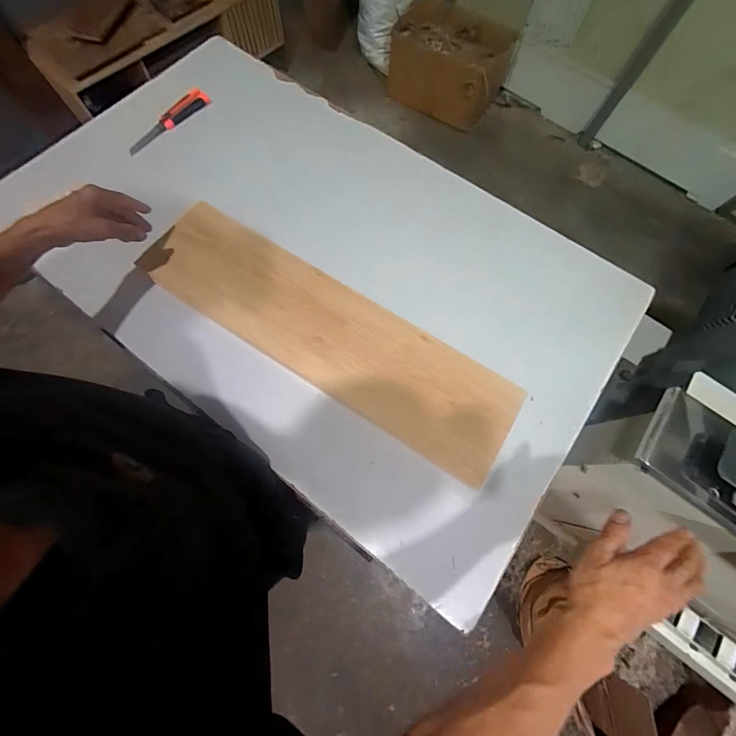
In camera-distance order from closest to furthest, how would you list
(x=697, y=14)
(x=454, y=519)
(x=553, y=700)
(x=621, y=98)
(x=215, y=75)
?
(x=553, y=700) → (x=454, y=519) → (x=215, y=75) → (x=697, y=14) → (x=621, y=98)

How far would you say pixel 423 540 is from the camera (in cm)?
48.4

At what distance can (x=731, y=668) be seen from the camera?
0.371 metres

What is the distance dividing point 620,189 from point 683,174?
331mm

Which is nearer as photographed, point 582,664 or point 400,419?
point 582,664

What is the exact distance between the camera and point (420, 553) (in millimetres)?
478

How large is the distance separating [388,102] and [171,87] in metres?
1.713

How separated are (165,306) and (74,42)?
65.94 inches

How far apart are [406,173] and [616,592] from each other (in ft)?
2.579

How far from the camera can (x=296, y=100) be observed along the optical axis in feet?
2.417

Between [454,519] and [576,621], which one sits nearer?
[576,621]

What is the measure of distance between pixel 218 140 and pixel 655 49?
6.921 ft

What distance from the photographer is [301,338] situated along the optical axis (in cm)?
53.9

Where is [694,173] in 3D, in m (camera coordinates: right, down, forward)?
(1.739, -1.040, 1.709)

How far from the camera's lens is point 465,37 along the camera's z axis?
66.80 inches

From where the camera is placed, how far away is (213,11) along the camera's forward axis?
1.408m

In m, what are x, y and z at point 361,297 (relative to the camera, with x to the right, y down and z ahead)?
(-0.011, -0.125, 0.567)

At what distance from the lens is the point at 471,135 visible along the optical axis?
189.7cm

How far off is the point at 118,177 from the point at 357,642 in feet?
5.438

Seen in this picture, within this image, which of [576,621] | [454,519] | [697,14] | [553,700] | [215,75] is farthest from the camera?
[697,14]

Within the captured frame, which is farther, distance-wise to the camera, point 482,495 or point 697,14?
point 697,14

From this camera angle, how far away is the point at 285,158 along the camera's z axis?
76.4cm

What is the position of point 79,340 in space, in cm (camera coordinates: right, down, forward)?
(-50.1, -4.7, 55.6)
